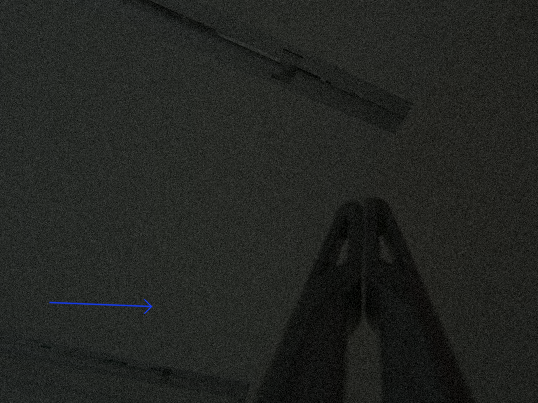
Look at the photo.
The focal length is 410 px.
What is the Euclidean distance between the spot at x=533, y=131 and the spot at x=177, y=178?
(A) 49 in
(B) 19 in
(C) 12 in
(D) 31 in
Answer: (D) 31 in
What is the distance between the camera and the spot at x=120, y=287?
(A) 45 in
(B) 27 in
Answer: (A) 45 in
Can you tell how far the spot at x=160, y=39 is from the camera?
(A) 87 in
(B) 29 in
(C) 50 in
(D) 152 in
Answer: (B) 29 in
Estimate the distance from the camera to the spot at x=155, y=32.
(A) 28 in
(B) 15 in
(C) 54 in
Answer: (A) 28 in
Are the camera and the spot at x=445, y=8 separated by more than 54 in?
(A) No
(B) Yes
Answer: (A) No
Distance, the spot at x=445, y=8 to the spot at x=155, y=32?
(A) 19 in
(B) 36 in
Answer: (A) 19 in
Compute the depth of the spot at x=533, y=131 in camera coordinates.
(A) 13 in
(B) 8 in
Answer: (B) 8 in
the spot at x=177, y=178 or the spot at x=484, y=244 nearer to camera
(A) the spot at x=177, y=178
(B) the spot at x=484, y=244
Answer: (B) the spot at x=484, y=244
